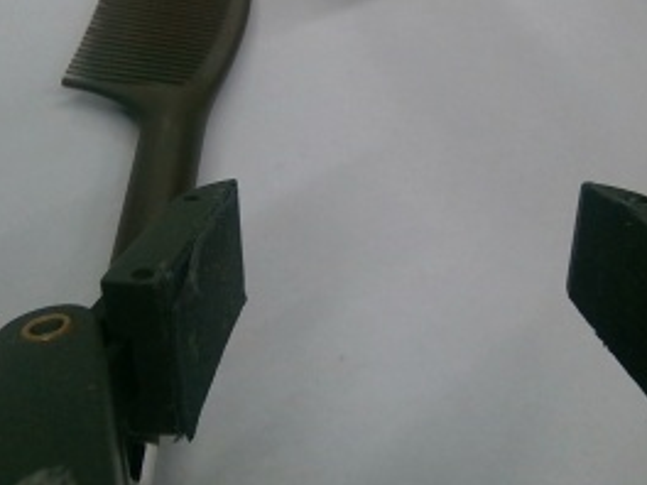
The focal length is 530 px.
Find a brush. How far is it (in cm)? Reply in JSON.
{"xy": [153, 60], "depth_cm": 17.6}
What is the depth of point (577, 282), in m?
0.105
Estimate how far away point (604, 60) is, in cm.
26.8
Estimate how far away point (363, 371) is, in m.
0.159
